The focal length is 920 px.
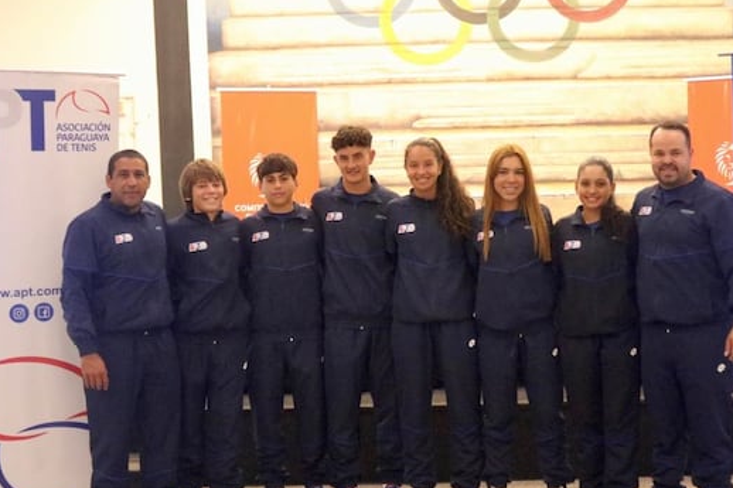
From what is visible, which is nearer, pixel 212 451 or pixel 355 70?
pixel 212 451

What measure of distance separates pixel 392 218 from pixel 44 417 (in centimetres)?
174

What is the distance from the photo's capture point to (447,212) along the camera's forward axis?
3.84m

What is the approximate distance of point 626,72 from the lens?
7056 millimetres

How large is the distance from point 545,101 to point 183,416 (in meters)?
4.25

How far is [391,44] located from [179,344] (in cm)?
386

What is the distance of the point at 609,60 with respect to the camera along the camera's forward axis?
23.2ft

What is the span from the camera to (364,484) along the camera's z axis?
4.73 m

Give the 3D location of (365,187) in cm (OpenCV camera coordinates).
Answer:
(0, -25, 403)

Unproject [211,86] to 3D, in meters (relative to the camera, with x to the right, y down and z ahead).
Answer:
(-1.19, -1.21, 7.15)

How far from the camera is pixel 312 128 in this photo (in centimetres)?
642

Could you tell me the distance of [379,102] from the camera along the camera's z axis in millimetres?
7152

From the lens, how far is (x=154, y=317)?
380 cm

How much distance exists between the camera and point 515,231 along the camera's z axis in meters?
3.76

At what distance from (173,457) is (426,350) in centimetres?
115

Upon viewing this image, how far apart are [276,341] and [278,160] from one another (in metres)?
0.78

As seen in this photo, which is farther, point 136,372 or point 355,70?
point 355,70

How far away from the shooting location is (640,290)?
3.61 meters

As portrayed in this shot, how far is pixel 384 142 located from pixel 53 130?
3.43 meters

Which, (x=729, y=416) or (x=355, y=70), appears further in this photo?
(x=355, y=70)

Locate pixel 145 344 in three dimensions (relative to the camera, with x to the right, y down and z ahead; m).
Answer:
(-0.91, 0.41, 3.83)
